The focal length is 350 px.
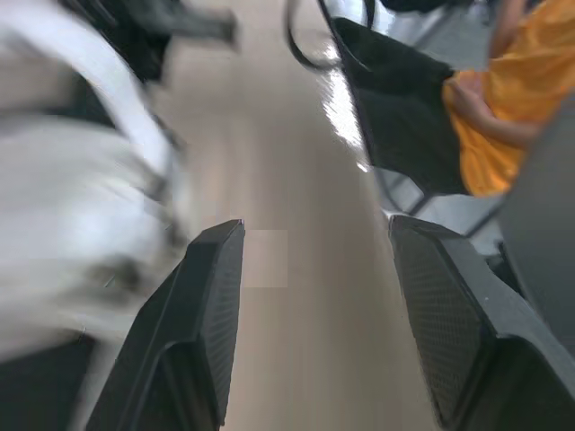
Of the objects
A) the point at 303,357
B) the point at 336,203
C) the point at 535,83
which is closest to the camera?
the point at 303,357

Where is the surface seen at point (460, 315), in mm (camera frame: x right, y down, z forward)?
(32, 19, 65)

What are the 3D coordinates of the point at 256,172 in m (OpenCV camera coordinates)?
(-0.021, -0.027, 0.229)

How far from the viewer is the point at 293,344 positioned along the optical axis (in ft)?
0.56

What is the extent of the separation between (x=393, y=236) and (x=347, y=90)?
0.781ft

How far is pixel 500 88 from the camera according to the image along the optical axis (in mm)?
885

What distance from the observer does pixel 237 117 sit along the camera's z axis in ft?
0.83

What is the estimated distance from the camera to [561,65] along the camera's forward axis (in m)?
0.80

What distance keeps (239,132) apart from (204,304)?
19.6 cm

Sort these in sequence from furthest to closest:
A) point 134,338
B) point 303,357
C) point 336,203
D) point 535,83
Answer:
point 535,83
point 336,203
point 303,357
point 134,338

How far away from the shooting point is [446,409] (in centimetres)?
7.0

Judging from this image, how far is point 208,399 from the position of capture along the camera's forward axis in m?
0.07

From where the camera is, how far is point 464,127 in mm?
880

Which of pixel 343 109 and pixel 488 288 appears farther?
pixel 343 109

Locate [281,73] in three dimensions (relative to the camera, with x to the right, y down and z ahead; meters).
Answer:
(-0.006, -0.119, 0.298)

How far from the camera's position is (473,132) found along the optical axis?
87.1 centimetres

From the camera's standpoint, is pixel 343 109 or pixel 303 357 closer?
pixel 303 357

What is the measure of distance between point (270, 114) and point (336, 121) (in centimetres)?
5.5

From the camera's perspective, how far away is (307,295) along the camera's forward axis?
190 mm

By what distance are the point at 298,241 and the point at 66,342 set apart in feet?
0.40

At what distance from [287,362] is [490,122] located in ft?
2.93

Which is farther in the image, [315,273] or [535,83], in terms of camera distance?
[535,83]

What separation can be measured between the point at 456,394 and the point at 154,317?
5.8cm
